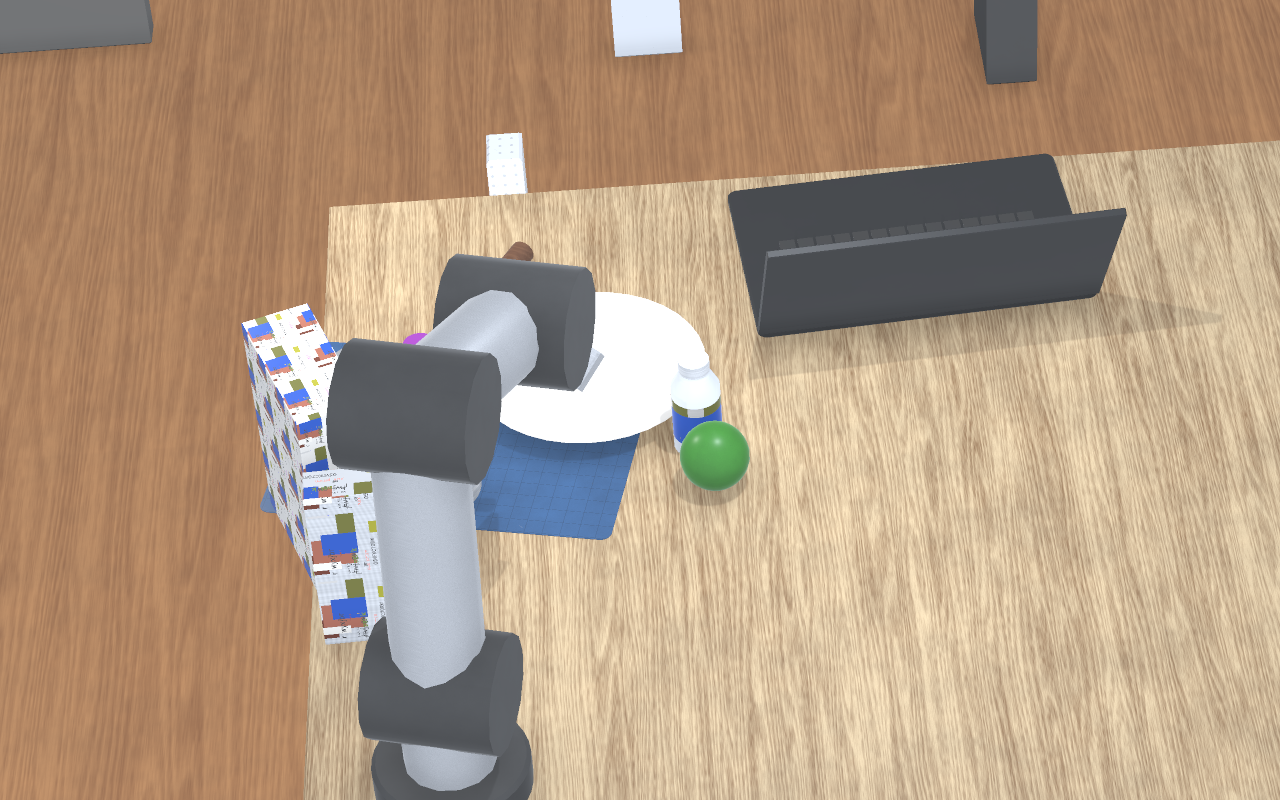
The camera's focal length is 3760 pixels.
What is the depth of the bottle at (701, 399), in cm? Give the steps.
Physical size: about 4.7 cm
Opposite edges: (671, 401), (720, 398)
Apparent size = sqrt((720 - 671)^2 + (401 - 398)^2) = 49 px
Distance = focal length * physical size / apparent size = 3760 * 4.7 / 49 = 360.7 cm
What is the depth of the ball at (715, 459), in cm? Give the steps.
Physical size: about 6.5 cm
Opposite edges: (715, 421), (715, 490)
Apparent size = 490 - 421 = 69 px
Distance = focal length * physical size / apparent size = 3760 * 6.5 / 69 = 354.2 cm
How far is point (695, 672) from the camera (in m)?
3.395
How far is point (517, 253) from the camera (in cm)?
383.8
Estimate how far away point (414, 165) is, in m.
5.441
